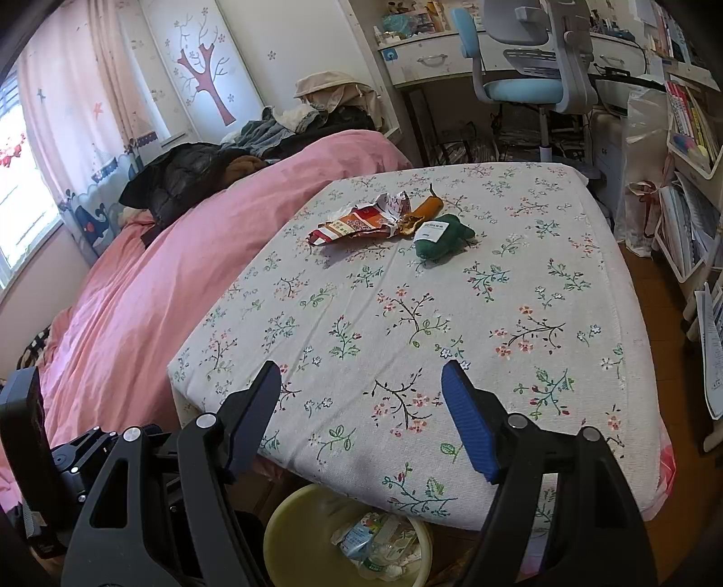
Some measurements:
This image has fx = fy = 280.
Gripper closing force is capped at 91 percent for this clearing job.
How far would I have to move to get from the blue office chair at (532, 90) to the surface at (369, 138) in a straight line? Approximately 0.513 meters
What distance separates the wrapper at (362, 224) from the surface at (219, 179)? Approximately 0.829 meters
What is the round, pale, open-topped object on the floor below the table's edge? It is a bin with some trash inside.
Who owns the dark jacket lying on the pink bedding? I can't tell from the photo who owns it.
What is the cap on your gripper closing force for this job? My gripper closing force is capped at 91 percent.
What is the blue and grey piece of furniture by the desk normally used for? Sitting at the desk
